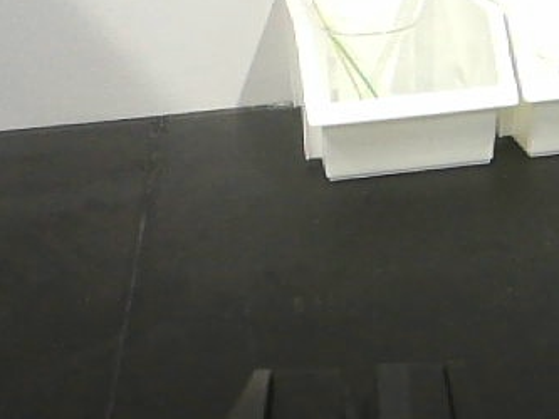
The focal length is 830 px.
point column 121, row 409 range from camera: 0.407 m
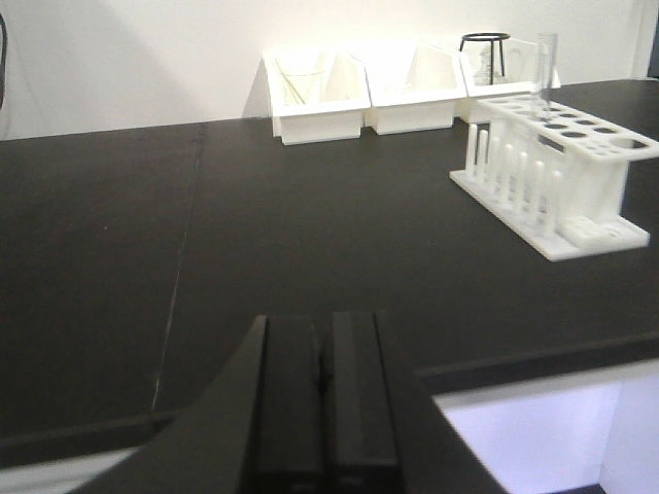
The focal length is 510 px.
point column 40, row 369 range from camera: 0.378 m
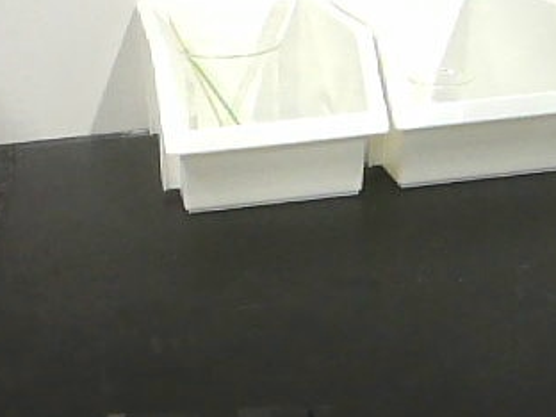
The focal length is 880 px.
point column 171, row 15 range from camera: 0.768 m
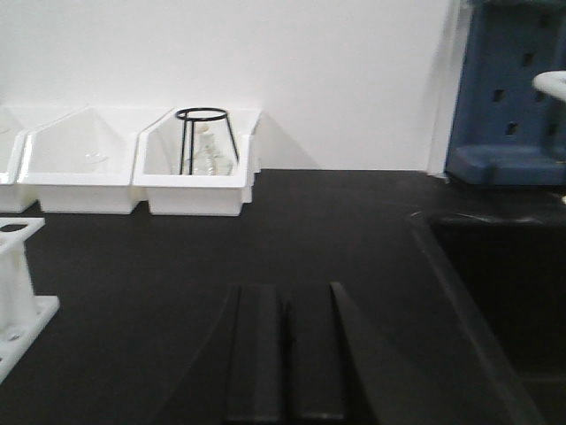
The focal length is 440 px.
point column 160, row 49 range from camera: 0.757 m
